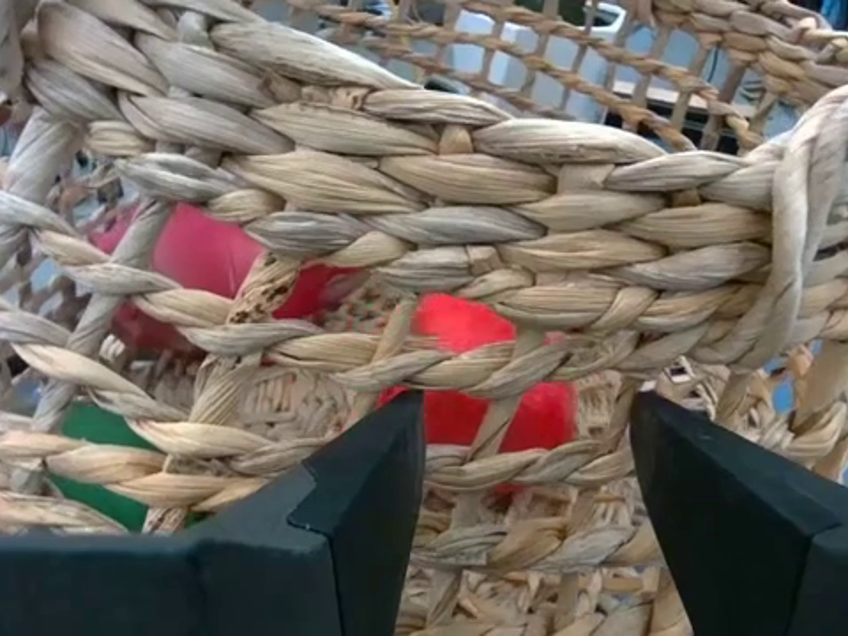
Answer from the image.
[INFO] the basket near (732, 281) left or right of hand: Right.
